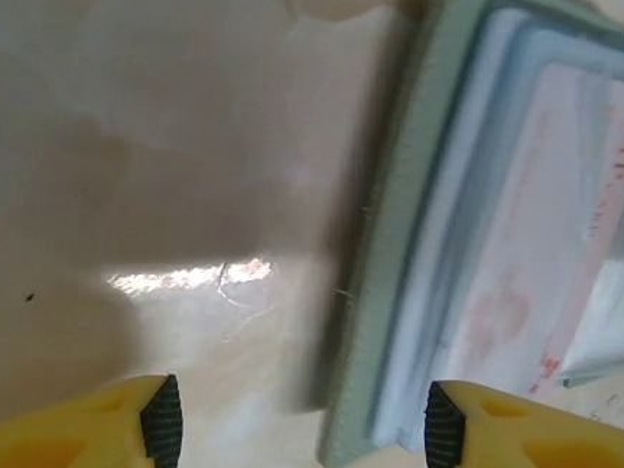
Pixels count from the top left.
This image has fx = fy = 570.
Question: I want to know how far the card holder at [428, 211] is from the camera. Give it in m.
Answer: I'd estimate 0.11m.

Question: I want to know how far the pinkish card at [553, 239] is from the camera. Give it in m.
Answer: I'd estimate 0.13m.

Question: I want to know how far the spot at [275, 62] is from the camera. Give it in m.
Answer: I'd estimate 0.09m.

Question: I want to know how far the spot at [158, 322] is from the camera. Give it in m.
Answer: I'd estimate 0.10m.

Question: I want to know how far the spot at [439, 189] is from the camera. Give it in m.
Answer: I'd estimate 0.11m.

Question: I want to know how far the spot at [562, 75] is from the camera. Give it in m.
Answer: I'd estimate 0.11m.

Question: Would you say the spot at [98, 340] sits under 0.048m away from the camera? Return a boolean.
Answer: False

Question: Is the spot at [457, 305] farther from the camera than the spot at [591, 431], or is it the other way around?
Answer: My answer is the spot at [457, 305].

